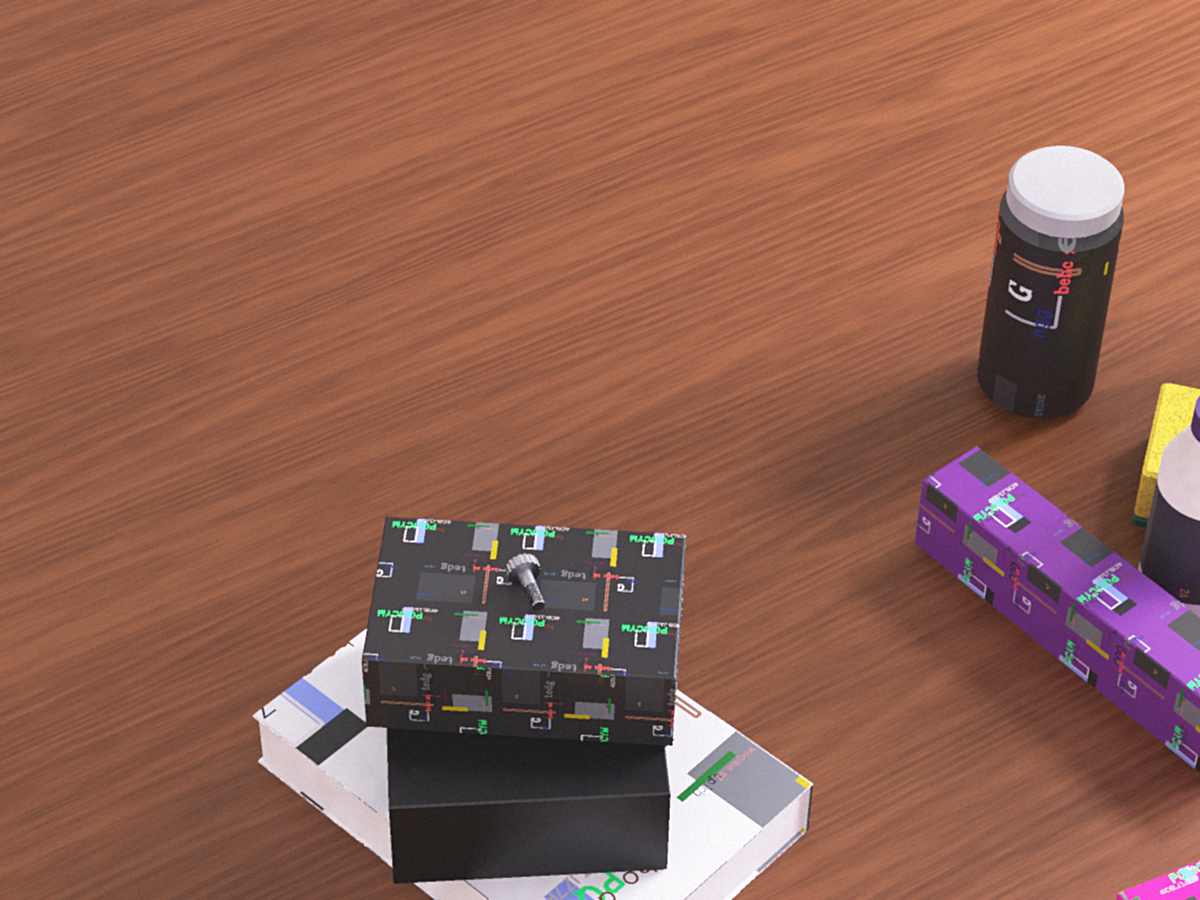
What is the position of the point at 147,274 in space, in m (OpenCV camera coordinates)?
(-0.244, -0.095, 1.580)

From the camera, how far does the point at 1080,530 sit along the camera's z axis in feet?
4.56

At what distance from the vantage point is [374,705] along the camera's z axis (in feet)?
4.06

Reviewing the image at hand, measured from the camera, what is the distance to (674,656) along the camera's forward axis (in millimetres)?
1219

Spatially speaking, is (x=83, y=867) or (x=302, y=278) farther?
(x=302, y=278)

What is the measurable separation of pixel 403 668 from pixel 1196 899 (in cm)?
34.5

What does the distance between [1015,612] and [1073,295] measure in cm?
16.2

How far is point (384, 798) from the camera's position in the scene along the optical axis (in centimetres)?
128.9

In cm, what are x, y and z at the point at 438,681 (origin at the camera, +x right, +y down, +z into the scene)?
(-6.7, 9.6, 122.3)

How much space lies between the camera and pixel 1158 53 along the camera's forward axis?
1.73 meters

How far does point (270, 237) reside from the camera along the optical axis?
1.60 meters

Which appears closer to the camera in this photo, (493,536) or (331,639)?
(493,536)

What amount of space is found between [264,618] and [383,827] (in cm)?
15.8

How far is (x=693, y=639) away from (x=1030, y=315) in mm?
237

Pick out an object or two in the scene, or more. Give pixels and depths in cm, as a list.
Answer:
- jar [1050,281]: 143.5 cm
- bolt [526,577]: 123.6 cm

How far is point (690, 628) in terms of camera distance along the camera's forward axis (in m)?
1.41

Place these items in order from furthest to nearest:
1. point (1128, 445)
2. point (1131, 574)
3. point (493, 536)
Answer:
point (1128, 445)
point (1131, 574)
point (493, 536)

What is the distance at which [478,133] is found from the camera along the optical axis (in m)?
1.67
